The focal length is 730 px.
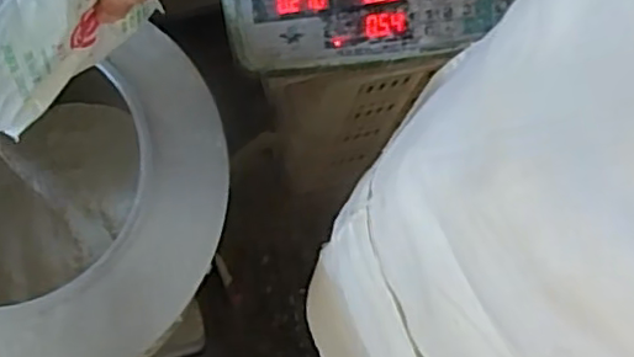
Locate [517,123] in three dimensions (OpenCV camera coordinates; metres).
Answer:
(0.074, -0.021, 0.291)

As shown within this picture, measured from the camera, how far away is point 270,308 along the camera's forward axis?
127.8 centimetres

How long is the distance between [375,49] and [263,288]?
0.64 metres

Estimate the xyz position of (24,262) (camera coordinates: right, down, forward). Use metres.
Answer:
(-0.309, 0.090, 0.739)

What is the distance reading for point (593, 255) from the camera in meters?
0.25

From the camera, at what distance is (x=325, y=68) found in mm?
755

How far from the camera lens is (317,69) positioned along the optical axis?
0.75 meters

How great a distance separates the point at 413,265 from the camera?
17.03 inches

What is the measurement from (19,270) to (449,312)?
1.657 ft

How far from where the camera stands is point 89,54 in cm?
50.6

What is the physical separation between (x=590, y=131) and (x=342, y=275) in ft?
1.20

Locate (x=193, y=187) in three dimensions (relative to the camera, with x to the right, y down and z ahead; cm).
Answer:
(-10.1, 0.7, 58.4)

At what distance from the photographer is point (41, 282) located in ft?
2.44

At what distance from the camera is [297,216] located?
135.6 centimetres

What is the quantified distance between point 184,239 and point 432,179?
26.3cm

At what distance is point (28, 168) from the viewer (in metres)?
0.56
